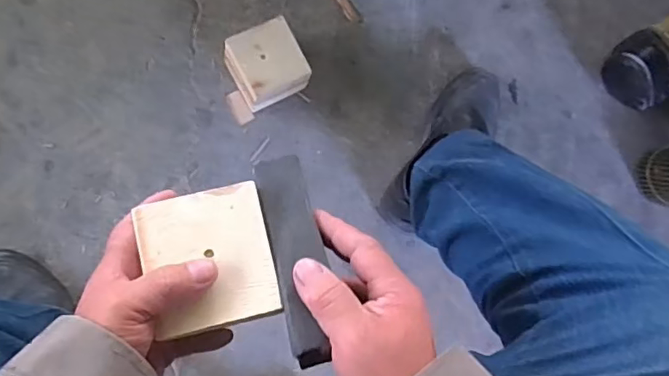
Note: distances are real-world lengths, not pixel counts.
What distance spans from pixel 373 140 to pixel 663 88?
43.9cm

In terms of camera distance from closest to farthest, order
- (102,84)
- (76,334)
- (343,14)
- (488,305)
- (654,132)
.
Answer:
(76,334) < (488,305) < (102,84) < (343,14) < (654,132)

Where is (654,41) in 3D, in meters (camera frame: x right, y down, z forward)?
(0.476, -0.217, 0.868)

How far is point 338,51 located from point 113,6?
336 millimetres

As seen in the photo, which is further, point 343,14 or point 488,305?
point 343,14

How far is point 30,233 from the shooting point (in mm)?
719

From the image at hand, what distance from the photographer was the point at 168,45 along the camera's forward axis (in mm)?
804

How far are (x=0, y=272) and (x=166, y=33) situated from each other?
1.305 feet

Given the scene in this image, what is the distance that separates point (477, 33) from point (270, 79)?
36.5cm

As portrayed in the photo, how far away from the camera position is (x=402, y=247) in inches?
32.84

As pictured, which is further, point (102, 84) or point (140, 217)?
point (102, 84)

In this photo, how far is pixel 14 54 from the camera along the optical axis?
763 mm

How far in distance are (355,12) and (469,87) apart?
215 millimetres

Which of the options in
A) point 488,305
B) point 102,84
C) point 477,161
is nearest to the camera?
point 488,305

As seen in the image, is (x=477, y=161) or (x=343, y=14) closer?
(x=477, y=161)

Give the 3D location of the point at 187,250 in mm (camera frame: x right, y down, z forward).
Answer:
(-99, 42, 366)

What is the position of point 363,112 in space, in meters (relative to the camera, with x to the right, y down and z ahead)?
(0.043, -0.114, 0.853)

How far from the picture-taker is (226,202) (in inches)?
14.76

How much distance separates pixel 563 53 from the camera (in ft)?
3.083

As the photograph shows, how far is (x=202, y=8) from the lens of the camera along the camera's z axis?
830 mm

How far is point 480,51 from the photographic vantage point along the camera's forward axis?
908 mm

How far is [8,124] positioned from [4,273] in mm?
217

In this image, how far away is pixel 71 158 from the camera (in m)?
0.748
